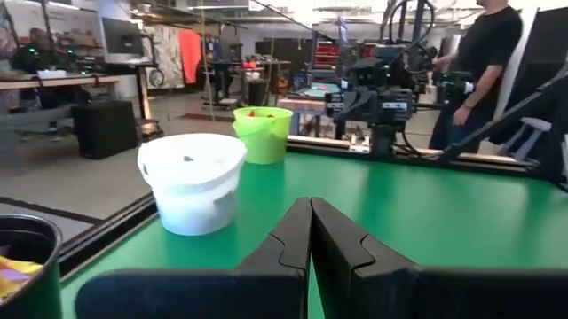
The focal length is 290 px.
- What's the white bucket seen at (200, 167)'s width? I need it in metres. No need to be exact.
- 0.12 m
- What's the lime green bucket seen at (261, 131)'s width? I need it in metres. No need to be exact.
- 0.12 m
- the depth at the lime green bucket seen at (261, 131)? I need it in metres. No need to be exact.
- 0.65 m
- How far is the yellow packet seen at (27, 267) from where the picture was taken? I need it in metres. No need to be exact.
- 0.21 m
